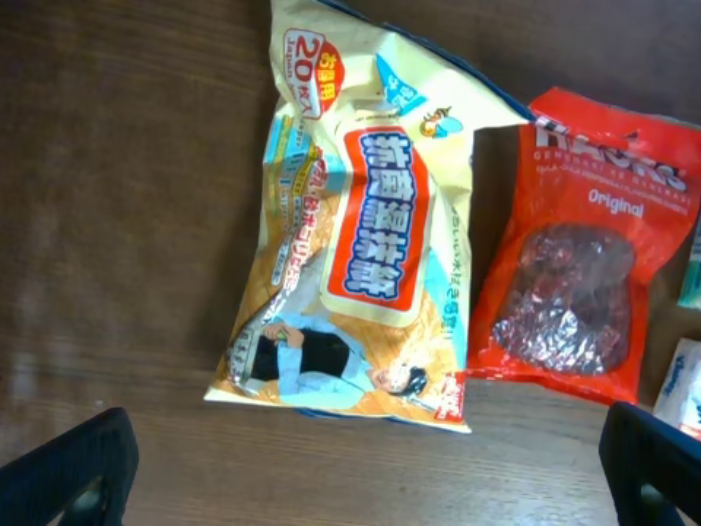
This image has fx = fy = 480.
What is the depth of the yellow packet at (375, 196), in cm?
22.1
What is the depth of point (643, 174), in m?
0.237
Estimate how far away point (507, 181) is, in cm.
27.1
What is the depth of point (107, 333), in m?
0.254
